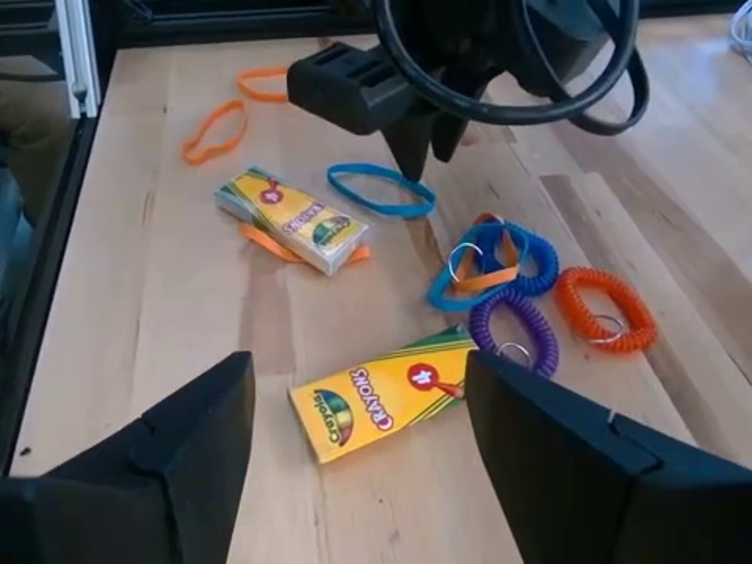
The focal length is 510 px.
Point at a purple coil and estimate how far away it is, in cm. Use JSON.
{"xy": [533, 320], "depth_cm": 27.2}
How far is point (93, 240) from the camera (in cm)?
31.6
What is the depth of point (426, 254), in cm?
30.9
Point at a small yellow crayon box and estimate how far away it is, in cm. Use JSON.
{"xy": [365, 401], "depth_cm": 23.5}
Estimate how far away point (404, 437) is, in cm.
23.7
